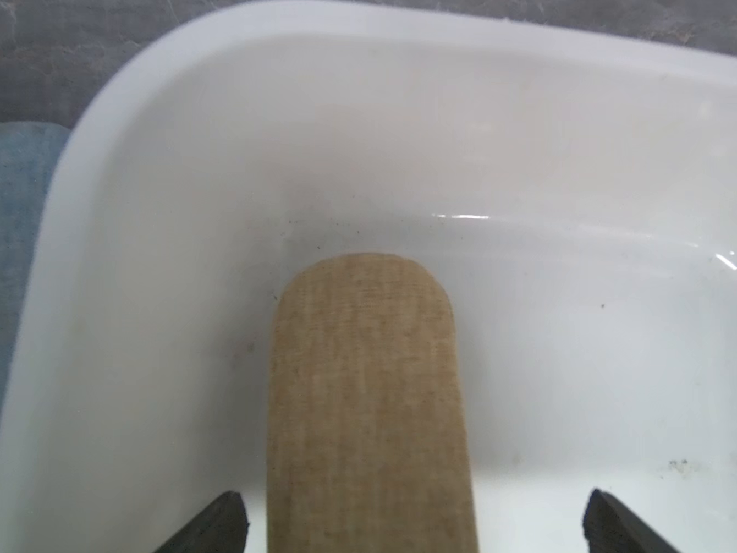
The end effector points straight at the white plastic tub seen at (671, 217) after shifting 10 centimeters to the right and 5 centimeters up.
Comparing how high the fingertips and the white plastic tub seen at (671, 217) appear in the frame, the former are lower.
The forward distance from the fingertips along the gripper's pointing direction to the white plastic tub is 8 centimeters.
